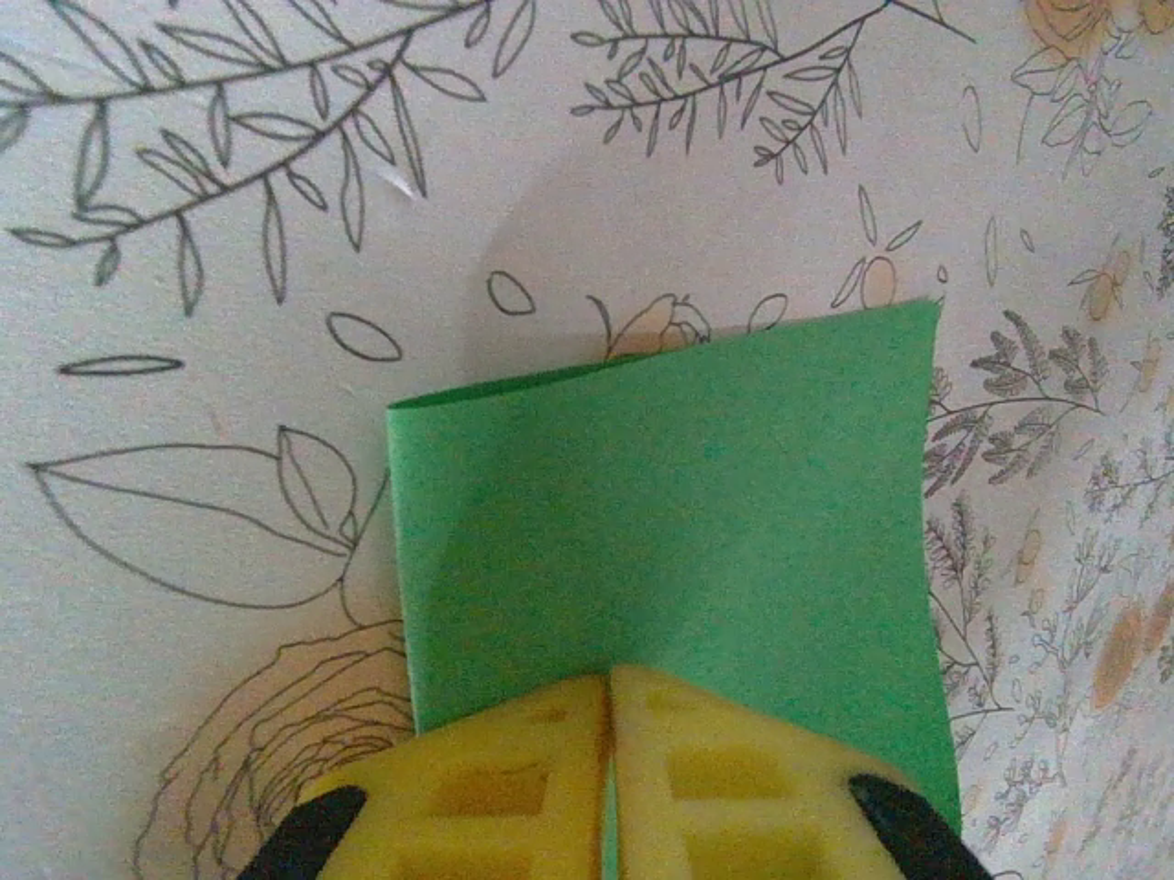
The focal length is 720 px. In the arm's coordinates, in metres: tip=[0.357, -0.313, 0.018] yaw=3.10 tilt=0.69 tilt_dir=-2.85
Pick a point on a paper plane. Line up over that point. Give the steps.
Paper plane: at (679, 497)
Going straight down, the gripper lands at: (604, 700)
Error right in the picture ≈ 0.011 m
Error up in the picture ≈ 0.026 m
Picture right, in the arm's axes = (cos(yaw), sin(yaw)) = (cos(3.10), sin(3.10)) = (-0.999, 0.042)
Picture up, in the arm's axes = (-sin(yaw), cos(yaw)) = (-0.042, -0.999)
Move = error right · picture right + error up · picture up = 0.011 · (-0.999, 0.042) + 0.026 · (-0.042, -0.999) = (-0.012, -0.026) m
Target = tip + move = (0.357, -0.313) + (-0.012, -0.026) = (0.345, -0.339) m
Length of the move = √((-0.012)² + (-0.026)²) = 0.029 m
Already lined up (within 0.02 m)? 0.029 ≥ 0.02, so no
